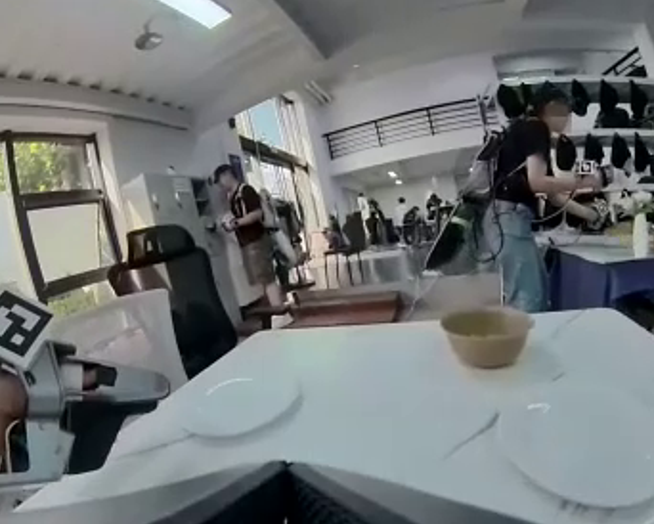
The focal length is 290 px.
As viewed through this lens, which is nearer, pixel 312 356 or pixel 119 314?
pixel 312 356

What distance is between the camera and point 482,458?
0.18 m

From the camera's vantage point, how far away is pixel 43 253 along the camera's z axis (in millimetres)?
1905

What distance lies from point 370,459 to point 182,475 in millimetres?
175

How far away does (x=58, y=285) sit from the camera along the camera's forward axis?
6.520 ft

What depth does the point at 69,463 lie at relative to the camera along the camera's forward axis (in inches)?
5.98

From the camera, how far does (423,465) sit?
7.46 inches

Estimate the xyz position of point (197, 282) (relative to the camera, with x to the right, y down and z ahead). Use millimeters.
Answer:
(-626, 83, 1322)

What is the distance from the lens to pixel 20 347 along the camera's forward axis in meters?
0.14

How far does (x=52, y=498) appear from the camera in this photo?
0.491 ft

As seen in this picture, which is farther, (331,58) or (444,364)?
(331,58)

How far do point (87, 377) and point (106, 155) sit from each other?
331.3cm

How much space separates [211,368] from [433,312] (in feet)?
8.41

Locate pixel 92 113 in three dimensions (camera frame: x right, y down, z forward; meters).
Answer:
(-2.232, -1.600, 2.263)

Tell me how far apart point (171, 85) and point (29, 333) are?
360.1cm

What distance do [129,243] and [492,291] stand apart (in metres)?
3.03

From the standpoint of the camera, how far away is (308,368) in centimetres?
40.1

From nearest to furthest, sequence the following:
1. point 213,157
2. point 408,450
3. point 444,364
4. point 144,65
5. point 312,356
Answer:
point 408,450 < point 444,364 < point 312,356 < point 144,65 < point 213,157

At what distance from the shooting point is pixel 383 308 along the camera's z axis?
9.085ft

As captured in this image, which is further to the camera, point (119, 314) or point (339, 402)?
point (119, 314)

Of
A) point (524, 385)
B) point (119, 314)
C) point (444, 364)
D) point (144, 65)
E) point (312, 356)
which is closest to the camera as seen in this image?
point (524, 385)

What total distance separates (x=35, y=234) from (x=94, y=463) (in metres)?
2.94

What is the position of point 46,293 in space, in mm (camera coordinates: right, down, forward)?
(-2440, 163, 1854)
